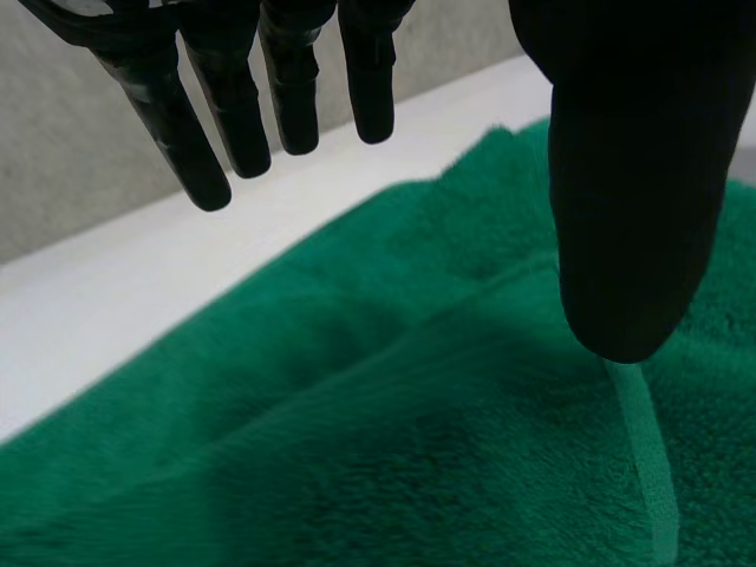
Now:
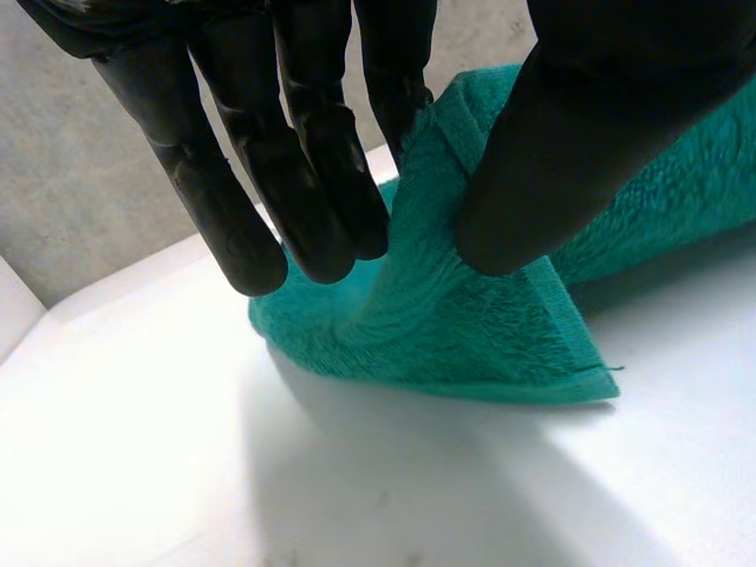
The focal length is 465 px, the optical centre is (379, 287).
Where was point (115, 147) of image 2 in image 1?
out of view
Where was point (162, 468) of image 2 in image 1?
out of view
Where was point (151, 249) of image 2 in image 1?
out of view
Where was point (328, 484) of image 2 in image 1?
out of view
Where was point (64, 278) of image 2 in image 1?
out of view
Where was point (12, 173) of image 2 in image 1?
out of view
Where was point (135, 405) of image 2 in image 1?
out of view
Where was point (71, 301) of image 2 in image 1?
out of view
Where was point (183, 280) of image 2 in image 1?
out of view
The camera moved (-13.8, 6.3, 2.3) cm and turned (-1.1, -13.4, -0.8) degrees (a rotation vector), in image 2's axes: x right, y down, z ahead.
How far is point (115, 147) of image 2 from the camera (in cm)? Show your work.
In image 1: out of view, so can't triangulate
Estimated depth ≈ 58.3 cm
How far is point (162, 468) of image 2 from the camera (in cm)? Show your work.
In image 1: out of view, so can't triangulate
Estimated depth ≈ 21.6 cm
